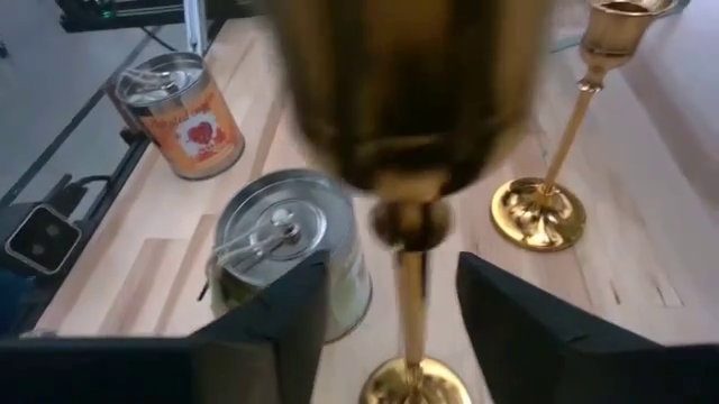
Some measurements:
does the gripper need to shift left to line up with the gold candlestick near 537,209
Answer:
No
How far forward, along the gripper's axis, is the gold candlestick near 537,209 from the tips of the jaws in millimeters? A rough figure will do.
Answer:
156 mm
